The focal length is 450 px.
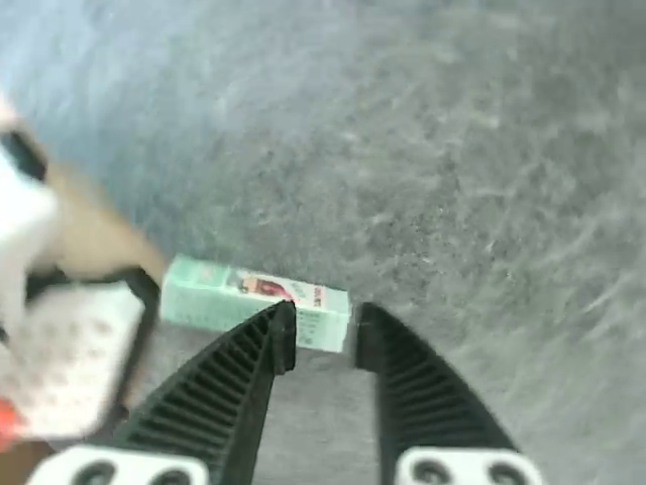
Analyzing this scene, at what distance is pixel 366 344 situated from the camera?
0.121m

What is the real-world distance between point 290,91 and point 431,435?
3.79 inches

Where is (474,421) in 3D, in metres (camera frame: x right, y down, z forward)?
(0.027, 0.034, 0.087)

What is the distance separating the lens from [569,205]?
144mm

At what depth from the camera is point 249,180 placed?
14.0cm

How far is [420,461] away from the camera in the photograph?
74 mm

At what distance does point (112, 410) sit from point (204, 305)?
2.56 inches

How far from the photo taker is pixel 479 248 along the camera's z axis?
0.491 ft

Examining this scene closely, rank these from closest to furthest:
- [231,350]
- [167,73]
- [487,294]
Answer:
[231,350] → [167,73] → [487,294]

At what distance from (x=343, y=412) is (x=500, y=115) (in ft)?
0.395

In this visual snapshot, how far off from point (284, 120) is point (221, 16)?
0.031m

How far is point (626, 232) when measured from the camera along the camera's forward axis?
148mm

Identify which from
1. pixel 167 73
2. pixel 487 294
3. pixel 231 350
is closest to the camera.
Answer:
pixel 231 350

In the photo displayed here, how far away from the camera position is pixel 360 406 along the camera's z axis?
17.6 centimetres

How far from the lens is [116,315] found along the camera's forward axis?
14.5cm

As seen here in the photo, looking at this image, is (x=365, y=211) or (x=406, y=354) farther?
(x=365, y=211)

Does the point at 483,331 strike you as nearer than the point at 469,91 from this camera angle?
No

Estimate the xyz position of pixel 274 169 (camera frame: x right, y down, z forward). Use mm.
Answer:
(-18, -23, 139)

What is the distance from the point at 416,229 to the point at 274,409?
90 mm

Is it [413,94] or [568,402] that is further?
[568,402]

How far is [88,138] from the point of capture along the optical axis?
135 millimetres

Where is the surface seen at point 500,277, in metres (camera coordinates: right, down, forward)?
(0.056, 0.012, 0.154)
